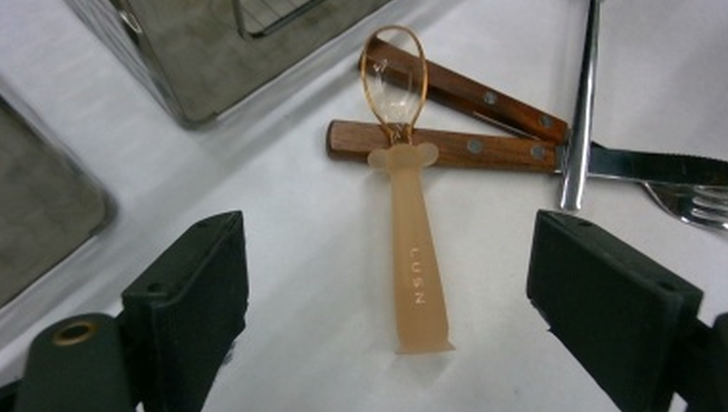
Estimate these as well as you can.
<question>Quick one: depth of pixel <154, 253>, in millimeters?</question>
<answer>About 156 mm.</answer>
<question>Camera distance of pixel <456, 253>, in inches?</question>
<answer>Looks like 6.7 in.</answer>
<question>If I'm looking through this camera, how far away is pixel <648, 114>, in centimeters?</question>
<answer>20.7 cm, roughly.</answer>
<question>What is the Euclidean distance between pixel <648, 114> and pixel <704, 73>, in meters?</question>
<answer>It comes to 0.048 m.</answer>
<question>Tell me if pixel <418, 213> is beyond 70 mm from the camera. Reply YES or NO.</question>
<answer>YES.</answer>
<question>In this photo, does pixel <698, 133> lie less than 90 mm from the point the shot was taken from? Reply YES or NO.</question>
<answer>NO.</answer>
